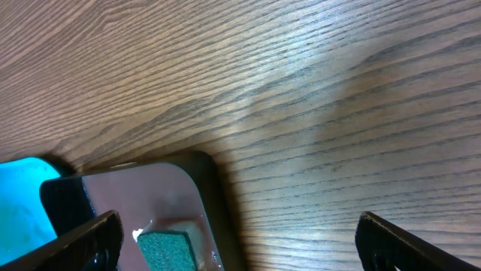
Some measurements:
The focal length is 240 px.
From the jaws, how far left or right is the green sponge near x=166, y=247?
Just about 6.2 cm left.
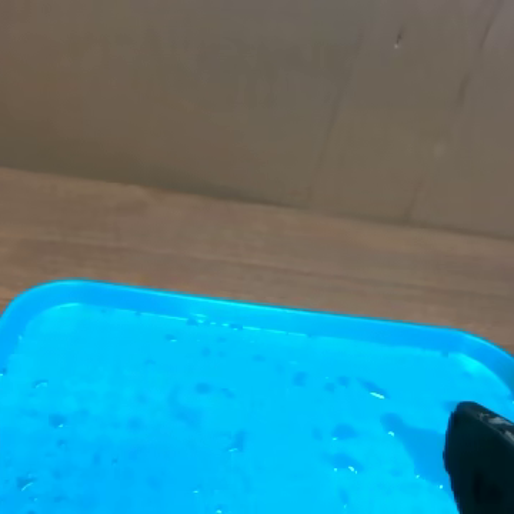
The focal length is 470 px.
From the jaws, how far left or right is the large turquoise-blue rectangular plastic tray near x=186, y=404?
Just about 2.3 cm left.
